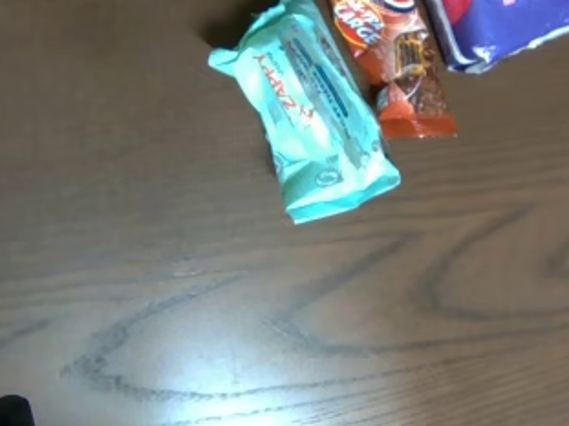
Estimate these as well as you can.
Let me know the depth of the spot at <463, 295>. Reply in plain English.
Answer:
In this image, the depth of the spot at <463, 295> is roughly 387 mm.
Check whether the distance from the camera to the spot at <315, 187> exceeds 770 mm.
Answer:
nope
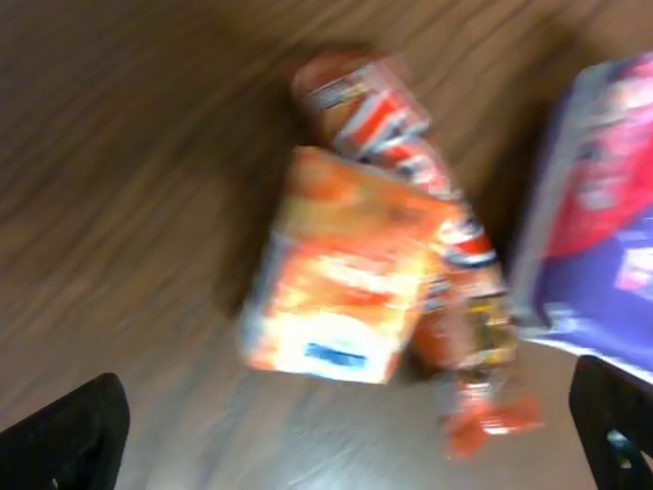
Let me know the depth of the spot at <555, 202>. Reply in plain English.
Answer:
In this image, the depth of the spot at <555, 202> is roughly 190 mm.
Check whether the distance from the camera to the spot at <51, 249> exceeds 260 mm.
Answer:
nope
